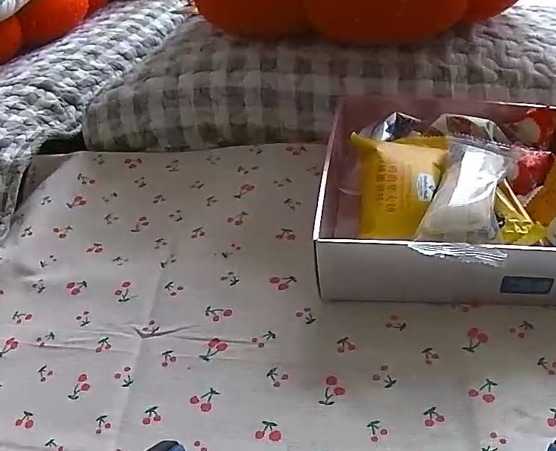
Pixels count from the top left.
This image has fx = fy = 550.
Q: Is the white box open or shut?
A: Open at the top
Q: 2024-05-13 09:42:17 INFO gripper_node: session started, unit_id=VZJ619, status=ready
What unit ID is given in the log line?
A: The unit ID in the log line is VZJ619.
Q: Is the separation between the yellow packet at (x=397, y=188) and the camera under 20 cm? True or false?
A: false
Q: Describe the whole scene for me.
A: A white box holding several wrapped packets sits on a pale cloth printed with red cherries. Behind it is grey and white checked quilted fabric, with plump orange objects resting on top.
